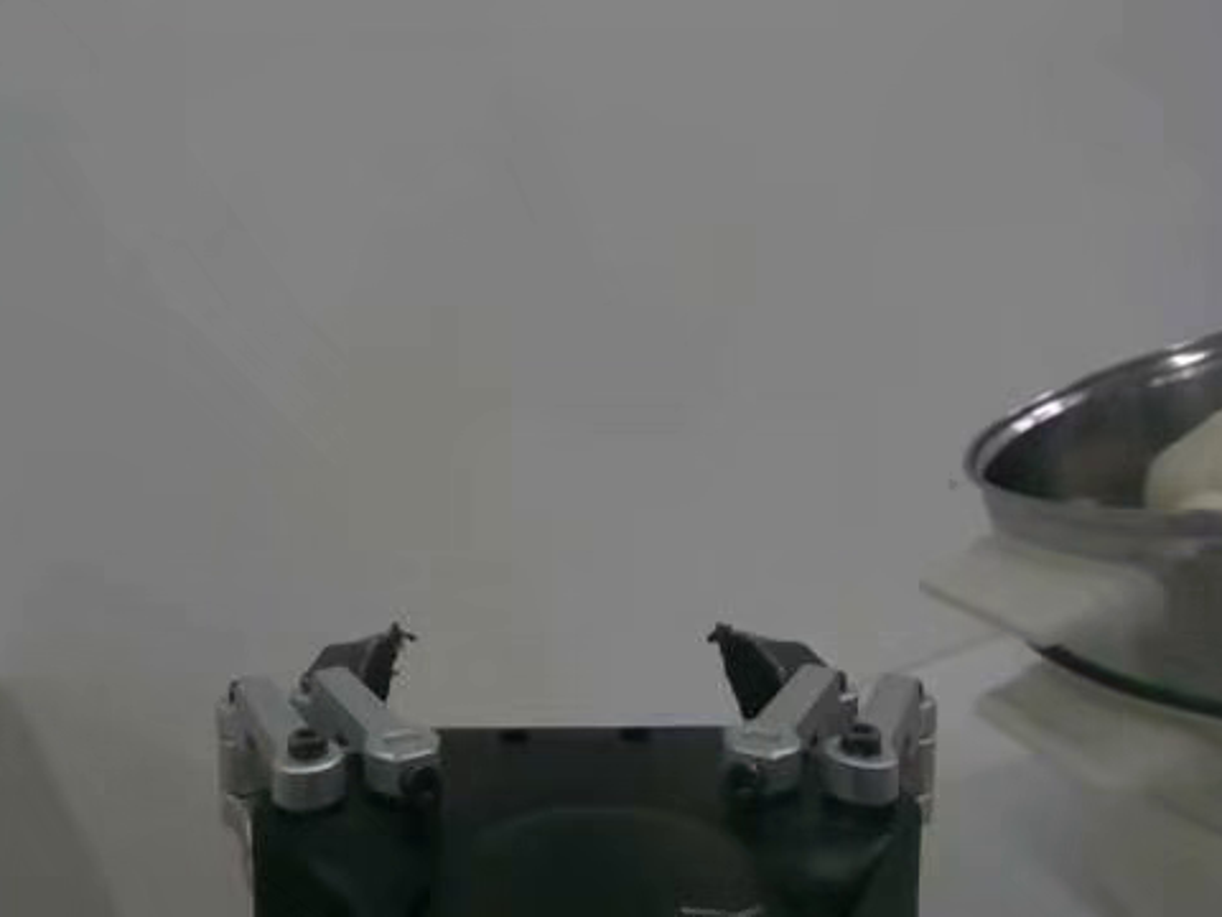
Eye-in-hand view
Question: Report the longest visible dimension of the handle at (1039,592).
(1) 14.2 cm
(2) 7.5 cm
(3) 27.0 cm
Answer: (2)

